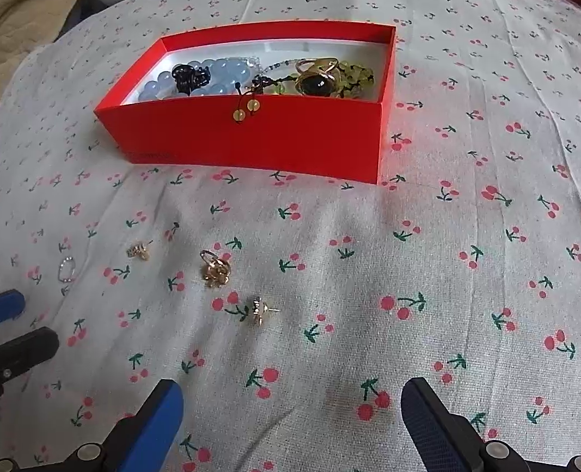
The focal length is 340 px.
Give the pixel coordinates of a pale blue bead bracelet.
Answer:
(222,67)

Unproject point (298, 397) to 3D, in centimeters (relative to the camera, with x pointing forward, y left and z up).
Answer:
(12.1, -0.3, -6.3)

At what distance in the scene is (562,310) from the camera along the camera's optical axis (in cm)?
11.8

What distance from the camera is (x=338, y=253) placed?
0.15 meters

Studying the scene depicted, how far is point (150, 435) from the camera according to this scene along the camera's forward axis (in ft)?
0.25

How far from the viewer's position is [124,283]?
16.8cm

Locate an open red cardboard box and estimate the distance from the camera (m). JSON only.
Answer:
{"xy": [269, 145], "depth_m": 0.178}

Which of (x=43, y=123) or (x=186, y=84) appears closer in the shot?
(x=186, y=84)

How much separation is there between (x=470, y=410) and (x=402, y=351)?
38mm

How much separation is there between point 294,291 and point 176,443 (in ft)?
0.28

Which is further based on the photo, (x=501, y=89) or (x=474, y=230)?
(x=501, y=89)

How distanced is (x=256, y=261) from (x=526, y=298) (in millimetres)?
130

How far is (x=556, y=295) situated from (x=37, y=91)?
71.7cm

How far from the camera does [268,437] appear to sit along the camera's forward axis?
110mm

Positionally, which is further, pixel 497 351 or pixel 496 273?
pixel 496 273

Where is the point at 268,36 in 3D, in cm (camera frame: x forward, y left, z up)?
(20.7, 1.6, 14.2)

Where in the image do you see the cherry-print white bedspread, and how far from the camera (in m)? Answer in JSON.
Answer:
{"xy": [481, 249], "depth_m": 0.142}

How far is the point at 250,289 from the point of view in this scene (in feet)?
0.50

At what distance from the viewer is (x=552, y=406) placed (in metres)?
0.10

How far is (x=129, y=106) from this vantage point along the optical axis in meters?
0.17
